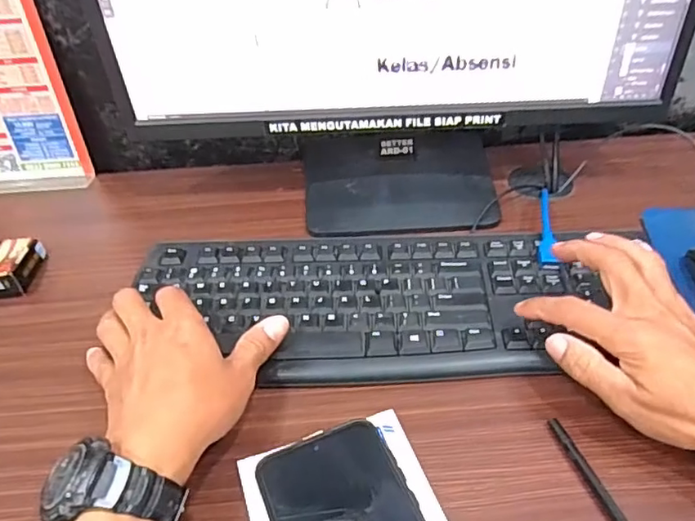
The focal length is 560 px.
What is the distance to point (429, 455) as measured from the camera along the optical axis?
1.141ft

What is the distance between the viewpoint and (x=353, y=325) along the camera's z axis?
1.375 ft

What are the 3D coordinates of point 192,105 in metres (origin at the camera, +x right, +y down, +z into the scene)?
(-0.140, -0.139, 0.531)

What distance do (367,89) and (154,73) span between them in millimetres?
187

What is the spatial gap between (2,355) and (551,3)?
52.4 cm

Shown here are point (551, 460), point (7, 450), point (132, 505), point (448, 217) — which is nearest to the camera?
point (132, 505)

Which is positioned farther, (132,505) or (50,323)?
(50,323)

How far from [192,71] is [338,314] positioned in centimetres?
25.8

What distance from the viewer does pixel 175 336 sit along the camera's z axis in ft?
1.143

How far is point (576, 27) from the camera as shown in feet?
1.573

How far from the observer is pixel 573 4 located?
0.469 metres

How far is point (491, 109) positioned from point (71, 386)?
423mm

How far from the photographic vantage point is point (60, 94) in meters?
0.613

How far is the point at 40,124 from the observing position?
632mm

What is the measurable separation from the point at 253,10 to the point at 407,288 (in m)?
0.259

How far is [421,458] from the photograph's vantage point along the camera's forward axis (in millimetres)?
346

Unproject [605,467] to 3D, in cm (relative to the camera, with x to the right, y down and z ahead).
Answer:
(16.2, 13.0, 33.3)

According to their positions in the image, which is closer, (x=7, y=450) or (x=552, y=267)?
(x=7, y=450)

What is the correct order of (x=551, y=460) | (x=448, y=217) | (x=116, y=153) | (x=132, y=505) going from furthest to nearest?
(x=116, y=153), (x=448, y=217), (x=551, y=460), (x=132, y=505)

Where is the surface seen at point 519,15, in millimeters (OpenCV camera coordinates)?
(144, -203, 476)

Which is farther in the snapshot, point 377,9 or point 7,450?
point 377,9

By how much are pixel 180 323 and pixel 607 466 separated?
0.284 meters

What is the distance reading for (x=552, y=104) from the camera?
52.2cm
